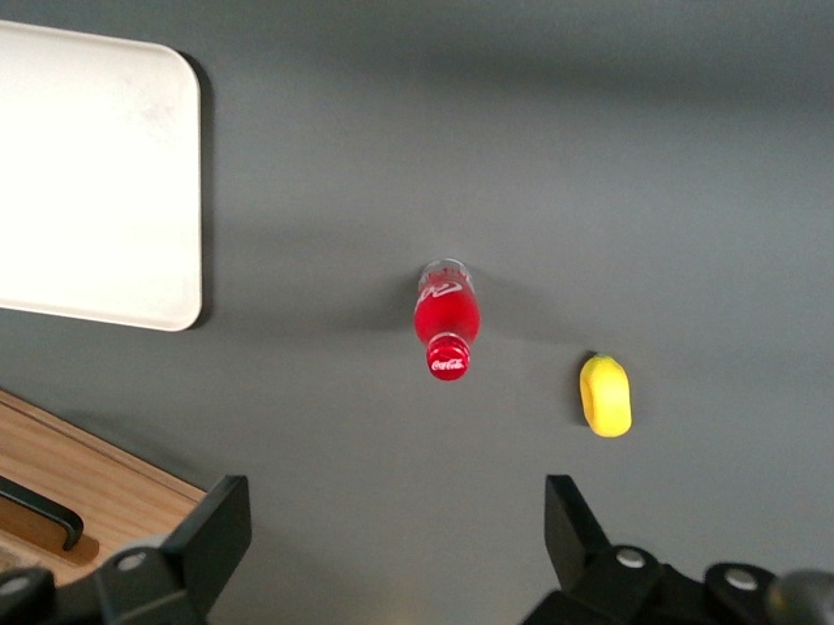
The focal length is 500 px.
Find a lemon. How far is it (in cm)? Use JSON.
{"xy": [603, 380], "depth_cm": 47.8}
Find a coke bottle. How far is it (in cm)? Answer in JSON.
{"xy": [447, 318], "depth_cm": 36.2}
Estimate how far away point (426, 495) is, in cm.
57.3
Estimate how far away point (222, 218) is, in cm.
47.6
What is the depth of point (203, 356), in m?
0.524
